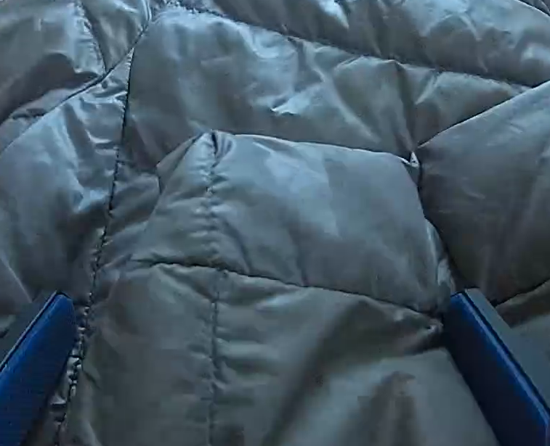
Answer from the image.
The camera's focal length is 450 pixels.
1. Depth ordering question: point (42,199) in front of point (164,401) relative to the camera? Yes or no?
No.
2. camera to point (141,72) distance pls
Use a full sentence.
Measured from the camera, point (141,72) is 138 mm away.
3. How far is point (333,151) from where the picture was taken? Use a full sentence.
The z-distance from the camera to point (333,151) is 116 mm.
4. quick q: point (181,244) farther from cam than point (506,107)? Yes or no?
No.
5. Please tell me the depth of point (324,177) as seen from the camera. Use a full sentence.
Point (324,177) lies at roughly 109 mm from the camera.
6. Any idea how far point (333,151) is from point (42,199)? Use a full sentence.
Going straight from point (333,151) to point (42,199) covers 80 mm.
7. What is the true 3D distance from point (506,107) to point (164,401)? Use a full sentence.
The straight-line distance between point (506,107) and point (164,401) is 119 mm.
